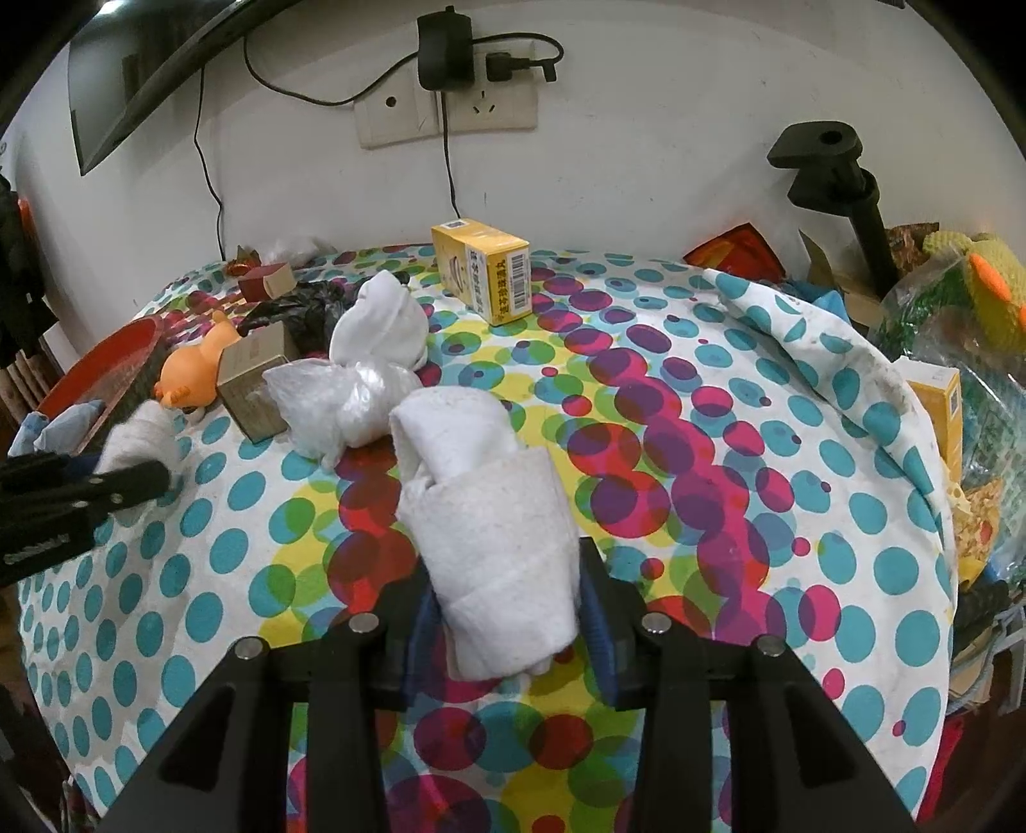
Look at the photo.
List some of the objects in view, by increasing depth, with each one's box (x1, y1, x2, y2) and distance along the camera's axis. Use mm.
- clear plastic bag: [264, 359, 421, 470], 156 mm
- brown cardboard box: [217, 321, 299, 443], 162 mm
- orange toy: [154, 310, 241, 408], 188 mm
- yellow box: [432, 219, 532, 326], 211 mm
- brown cardboard box: [238, 263, 297, 302], 305 mm

